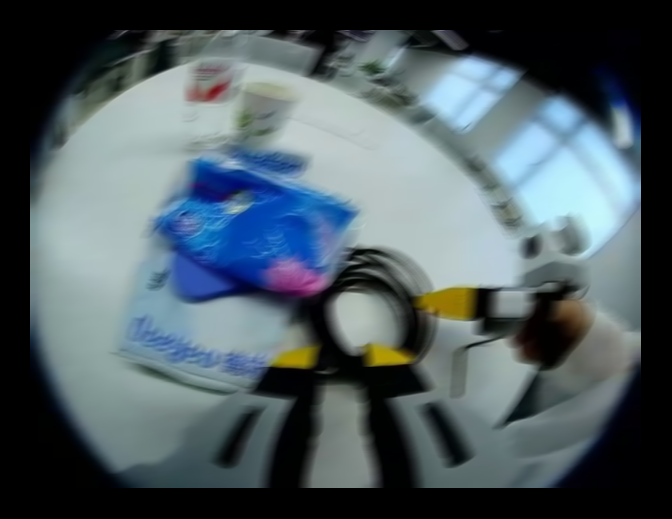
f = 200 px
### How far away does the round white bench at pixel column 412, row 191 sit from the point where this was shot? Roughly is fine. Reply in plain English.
About 0.35 m.

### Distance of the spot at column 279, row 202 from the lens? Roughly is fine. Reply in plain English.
0.14 m or so.

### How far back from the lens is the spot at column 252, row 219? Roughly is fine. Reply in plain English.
Approximately 0.13 m.

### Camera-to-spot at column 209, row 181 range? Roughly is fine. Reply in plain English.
The depth is 0.12 m.

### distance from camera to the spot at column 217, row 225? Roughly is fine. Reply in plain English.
It's 0.12 m away.

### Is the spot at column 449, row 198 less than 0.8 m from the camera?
Yep.

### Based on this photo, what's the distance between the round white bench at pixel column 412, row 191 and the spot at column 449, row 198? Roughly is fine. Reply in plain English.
Roughly 0.19 m.

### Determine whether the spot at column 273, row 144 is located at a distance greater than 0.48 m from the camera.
Nope.

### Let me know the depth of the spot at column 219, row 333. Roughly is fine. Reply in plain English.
Maybe 0.10 m.

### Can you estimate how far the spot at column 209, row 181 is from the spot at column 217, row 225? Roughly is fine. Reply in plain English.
Looks like 0.04 m.

